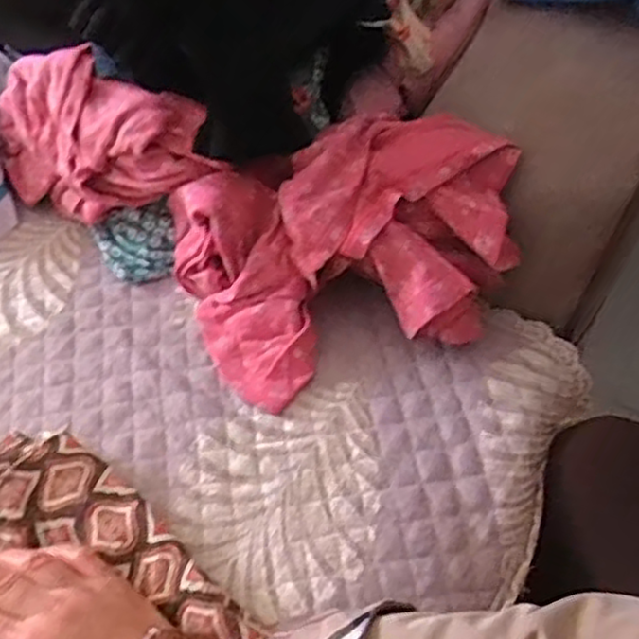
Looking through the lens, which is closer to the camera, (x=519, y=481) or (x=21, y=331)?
(x=519, y=481)

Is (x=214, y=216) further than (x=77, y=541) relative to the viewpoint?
Yes

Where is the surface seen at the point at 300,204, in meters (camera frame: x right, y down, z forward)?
(-0.014, -0.084, 0.538)

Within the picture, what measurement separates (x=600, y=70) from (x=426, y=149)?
20.3cm

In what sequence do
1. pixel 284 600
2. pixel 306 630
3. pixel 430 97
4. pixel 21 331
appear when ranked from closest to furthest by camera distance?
pixel 306 630
pixel 284 600
pixel 21 331
pixel 430 97

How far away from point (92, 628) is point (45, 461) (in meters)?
0.120

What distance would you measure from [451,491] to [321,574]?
0.344 feet

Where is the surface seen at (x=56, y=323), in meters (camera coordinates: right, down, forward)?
(-0.211, 0.003, 0.589)

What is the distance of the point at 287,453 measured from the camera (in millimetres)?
513

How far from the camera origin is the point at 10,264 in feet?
2.074

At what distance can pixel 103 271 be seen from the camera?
62.3 centimetres

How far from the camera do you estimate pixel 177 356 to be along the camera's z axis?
56.7 cm

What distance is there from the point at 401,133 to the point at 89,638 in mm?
403

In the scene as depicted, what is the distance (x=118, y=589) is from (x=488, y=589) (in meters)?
0.231

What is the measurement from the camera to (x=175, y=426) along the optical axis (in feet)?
1.731

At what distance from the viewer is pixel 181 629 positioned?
43.5cm

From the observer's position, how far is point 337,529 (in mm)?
480

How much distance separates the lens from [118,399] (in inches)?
21.22

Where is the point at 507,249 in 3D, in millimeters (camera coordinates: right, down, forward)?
(141, -53, 557)

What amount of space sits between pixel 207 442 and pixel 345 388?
108 mm

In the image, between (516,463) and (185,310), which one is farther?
(185,310)

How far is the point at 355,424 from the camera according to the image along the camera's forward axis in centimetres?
52.7

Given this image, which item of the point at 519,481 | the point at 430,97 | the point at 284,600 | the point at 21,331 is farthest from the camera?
the point at 430,97
